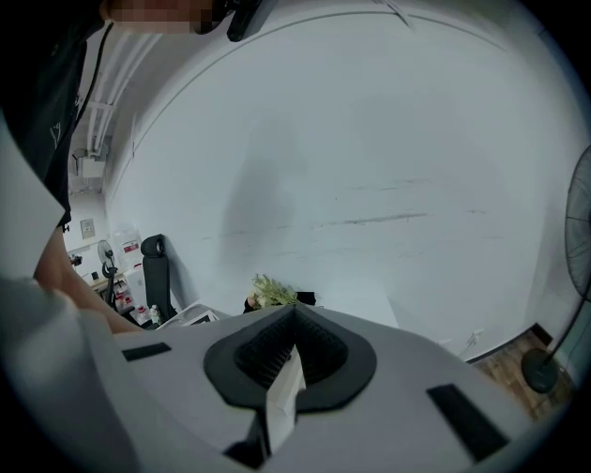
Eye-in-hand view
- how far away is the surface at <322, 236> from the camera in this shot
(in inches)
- Looks like 19.9in.
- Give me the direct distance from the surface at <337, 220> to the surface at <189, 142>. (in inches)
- Straight line: 35.3in.
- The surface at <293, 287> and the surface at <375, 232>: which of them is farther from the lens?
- Looks like the surface at <293, 287>.
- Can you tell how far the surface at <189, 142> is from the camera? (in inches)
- I'd say 23.7in.
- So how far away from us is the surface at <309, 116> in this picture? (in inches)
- That's 16.4in.
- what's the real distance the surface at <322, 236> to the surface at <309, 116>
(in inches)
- Roughly 17.3in in a straight line.
